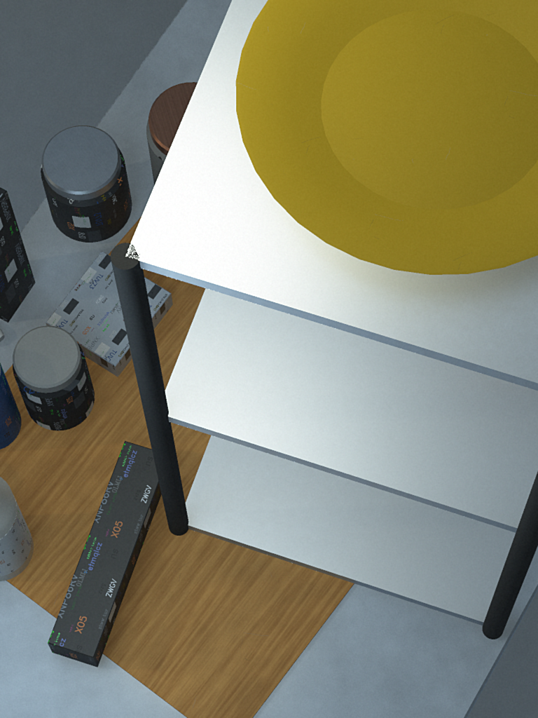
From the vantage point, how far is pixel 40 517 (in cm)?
164.7

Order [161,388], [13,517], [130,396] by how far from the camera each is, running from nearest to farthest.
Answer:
[161,388]
[13,517]
[130,396]

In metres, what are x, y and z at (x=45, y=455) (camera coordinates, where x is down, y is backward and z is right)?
(0.088, -1.670, -0.203)

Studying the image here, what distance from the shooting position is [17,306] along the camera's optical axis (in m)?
1.728

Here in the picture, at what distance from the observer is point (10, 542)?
1551 mm

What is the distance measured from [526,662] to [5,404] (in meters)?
0.994

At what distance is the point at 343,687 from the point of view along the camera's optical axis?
5.202 ft

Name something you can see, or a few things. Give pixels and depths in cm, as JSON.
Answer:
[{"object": "box", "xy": [104, 315], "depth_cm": 169.4}]

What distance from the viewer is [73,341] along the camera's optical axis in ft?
5.246

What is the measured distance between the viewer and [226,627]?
160.5 centimetres

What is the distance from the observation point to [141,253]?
3.739ft

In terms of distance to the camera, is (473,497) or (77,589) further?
(77,589)

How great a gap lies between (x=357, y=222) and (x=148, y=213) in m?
0.132

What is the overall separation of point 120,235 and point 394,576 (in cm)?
42.5

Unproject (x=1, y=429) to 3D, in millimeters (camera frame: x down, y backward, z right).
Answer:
(63, -1632, -238)

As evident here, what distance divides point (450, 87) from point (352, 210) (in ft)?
0.370

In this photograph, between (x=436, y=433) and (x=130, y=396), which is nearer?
(x=436, y=433)

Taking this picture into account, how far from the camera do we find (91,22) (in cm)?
273.5
